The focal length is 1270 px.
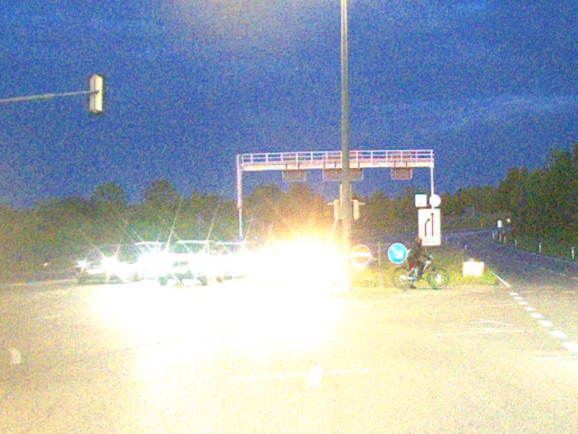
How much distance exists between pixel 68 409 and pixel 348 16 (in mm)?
31153

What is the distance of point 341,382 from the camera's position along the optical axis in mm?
14879

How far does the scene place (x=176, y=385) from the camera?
14.7 meters

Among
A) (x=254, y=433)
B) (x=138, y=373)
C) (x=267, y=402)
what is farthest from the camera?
(x=138, y=373)

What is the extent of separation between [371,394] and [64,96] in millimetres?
31102

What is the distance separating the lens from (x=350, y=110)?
42.2 metres

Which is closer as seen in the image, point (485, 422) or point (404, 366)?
point (485, 422)

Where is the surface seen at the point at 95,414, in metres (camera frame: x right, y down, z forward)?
(-1.77, 1.76, 12.27)

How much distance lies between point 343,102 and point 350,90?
65cm

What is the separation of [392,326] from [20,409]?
13.7 meters

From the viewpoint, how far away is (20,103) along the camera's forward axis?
4304 centimetres

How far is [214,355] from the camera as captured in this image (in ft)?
61.6

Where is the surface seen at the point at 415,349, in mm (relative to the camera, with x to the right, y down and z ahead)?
(1947, 1959, 19746)

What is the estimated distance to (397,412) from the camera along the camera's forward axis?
1220 centimetres

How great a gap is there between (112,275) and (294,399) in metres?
38.5

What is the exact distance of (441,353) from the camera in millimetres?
18939

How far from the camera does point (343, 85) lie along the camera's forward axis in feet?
138

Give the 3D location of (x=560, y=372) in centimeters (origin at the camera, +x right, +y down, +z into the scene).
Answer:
(342, 188, 1583)

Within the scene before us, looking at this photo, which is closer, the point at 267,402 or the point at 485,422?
the point at 485,422

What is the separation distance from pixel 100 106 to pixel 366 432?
3371cm

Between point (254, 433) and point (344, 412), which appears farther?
point (344, 412)

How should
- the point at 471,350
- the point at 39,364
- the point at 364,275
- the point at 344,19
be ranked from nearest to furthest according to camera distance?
the point at 39,364, the point at 471,350, the point at 344,19, the point at 364,275

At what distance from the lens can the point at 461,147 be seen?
72048 millimetres
